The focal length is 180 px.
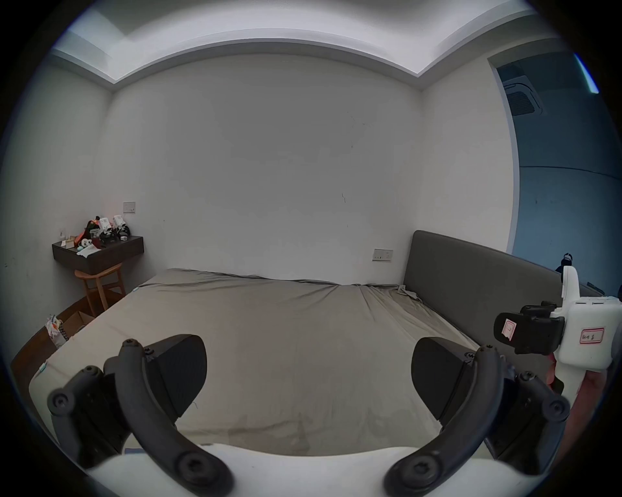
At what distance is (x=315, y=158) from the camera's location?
3.852 ft

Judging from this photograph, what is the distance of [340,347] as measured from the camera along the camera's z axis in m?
0.702

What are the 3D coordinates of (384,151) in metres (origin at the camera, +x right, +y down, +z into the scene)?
(0.560, -0.752, 1.211)

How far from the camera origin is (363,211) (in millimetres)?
1306

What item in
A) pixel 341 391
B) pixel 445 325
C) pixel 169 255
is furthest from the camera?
pixel 169 255

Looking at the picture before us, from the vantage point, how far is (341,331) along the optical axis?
0.815 metres

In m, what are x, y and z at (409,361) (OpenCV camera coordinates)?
(0.413, 0.469, 0.605)

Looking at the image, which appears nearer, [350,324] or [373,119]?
[350,324]

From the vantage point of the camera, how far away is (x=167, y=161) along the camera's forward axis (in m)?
1.020

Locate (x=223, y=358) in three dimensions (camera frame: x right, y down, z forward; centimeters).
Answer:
(-32.1, 40.0, 54.7)

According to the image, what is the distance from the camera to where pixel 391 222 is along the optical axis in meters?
1.351

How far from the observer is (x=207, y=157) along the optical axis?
107.2 cm

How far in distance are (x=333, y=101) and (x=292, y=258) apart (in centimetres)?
123.3

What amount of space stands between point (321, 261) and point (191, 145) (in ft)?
4.347

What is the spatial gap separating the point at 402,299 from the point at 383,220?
612mm

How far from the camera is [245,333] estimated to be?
71.5 centimetres

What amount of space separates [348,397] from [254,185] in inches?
49.75

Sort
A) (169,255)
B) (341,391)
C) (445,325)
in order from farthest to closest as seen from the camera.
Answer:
(169,255)
(445,325)
(341,391)

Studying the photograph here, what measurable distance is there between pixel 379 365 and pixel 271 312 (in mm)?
583

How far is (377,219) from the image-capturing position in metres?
1.333

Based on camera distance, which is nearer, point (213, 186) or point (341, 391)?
point (341, 391)

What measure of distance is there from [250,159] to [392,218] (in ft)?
3.731

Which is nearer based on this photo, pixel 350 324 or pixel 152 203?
pixel 350 324
